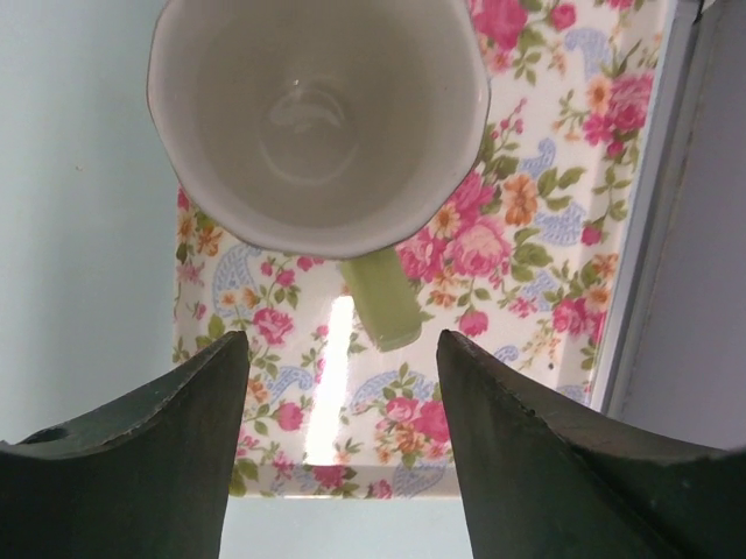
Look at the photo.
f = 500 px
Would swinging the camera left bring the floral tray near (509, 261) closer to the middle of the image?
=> no
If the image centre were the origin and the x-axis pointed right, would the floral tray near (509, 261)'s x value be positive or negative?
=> positive
